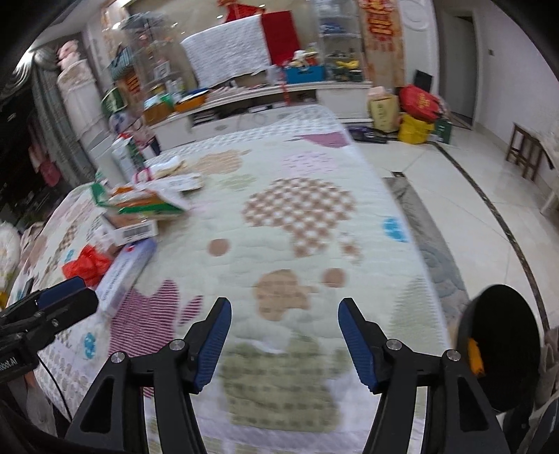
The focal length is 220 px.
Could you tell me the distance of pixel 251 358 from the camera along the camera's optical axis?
14.7 centimetres

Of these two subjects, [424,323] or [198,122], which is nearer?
[424,323]

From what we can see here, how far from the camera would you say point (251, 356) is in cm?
14.8

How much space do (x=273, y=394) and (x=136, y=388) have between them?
0.099m

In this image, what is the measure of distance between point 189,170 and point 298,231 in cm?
28.7

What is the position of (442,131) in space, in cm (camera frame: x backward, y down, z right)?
(-129.1, -103.0, 141.6)

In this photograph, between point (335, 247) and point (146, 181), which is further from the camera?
point (146, 181)

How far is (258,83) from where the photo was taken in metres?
1.454

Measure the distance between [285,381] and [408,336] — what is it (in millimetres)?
98

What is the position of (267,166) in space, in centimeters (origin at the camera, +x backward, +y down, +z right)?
(-33.3, -13.3, -2.3)

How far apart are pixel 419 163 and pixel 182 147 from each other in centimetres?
142.3

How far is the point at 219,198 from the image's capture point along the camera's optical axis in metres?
0.293

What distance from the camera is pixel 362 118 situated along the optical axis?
142.0 cm

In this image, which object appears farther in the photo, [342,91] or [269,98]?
[269,98]

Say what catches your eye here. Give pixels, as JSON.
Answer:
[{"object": "wooden stool", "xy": [526, 149]}, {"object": "black bin", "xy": [499, 345]}]

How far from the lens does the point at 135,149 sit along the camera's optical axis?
0.351 m

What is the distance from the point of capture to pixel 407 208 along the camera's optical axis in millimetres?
909

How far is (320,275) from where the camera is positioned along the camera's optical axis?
0.187m
